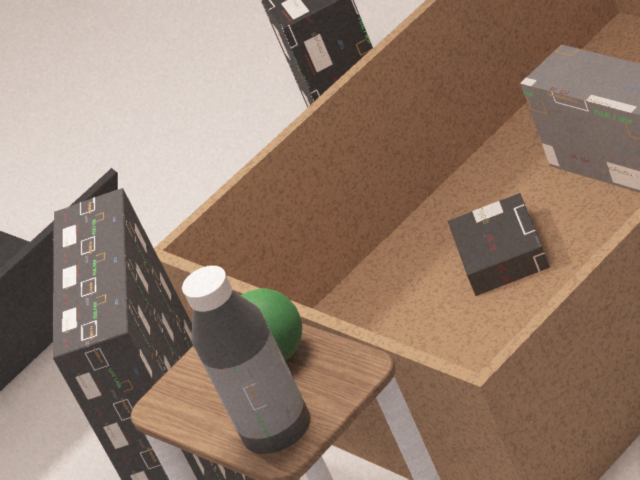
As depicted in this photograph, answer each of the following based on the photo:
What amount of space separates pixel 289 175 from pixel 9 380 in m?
0.36

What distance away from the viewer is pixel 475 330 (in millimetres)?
2088

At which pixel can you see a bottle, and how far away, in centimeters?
[244,364], 157.3 centimeters

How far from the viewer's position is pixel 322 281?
7.188 ft

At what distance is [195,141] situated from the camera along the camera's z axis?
2.48m

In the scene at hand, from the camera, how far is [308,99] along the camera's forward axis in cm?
230.0

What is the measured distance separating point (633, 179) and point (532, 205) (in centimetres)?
10.2

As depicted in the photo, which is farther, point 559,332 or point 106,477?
point 106,477

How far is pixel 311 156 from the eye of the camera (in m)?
2.14

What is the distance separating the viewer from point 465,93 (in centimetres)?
226.1

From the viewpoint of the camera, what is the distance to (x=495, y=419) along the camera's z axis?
1.79m

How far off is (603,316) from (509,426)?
0.12 metres

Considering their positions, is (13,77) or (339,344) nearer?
(339,344)

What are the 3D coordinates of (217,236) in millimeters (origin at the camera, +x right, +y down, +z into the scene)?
(-90, -3, 2087)

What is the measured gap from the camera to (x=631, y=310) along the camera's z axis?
187.4cm

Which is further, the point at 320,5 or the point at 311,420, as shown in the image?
the point at 320,5

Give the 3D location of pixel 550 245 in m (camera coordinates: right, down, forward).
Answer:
(0.208, 0.005, 2.142)

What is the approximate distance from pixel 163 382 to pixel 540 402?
0.30 meters
